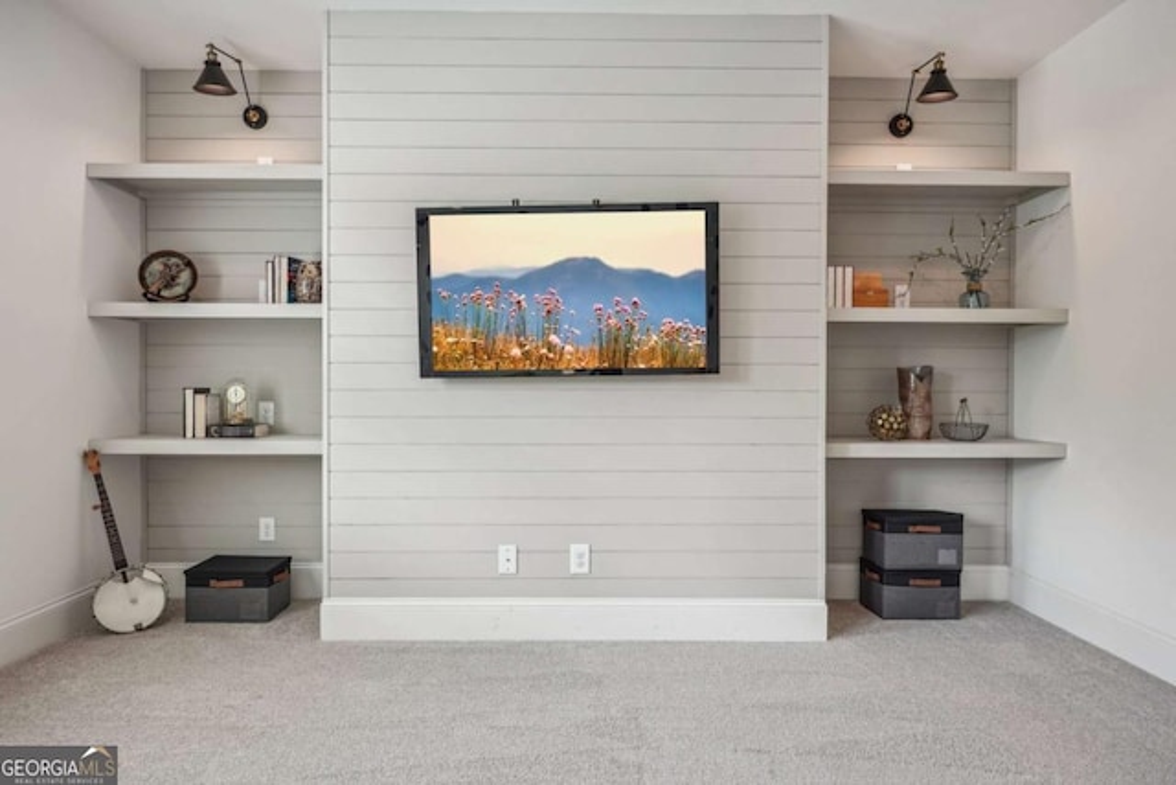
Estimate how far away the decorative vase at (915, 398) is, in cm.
375.6
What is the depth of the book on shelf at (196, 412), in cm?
365.8
